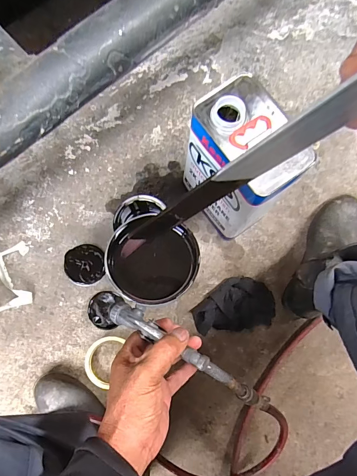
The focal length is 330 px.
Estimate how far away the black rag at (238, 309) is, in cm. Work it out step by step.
Opposite edges: (191, 314), (274, 298)
Physical size: about 16.7 cm
Size in the image = sqrt((274 - 191)^2 + (314 - 298)^2) = 85 px
Depth = focal length * physical size / size in the image = 330 * 16.7 / 85 = 64.8 cm
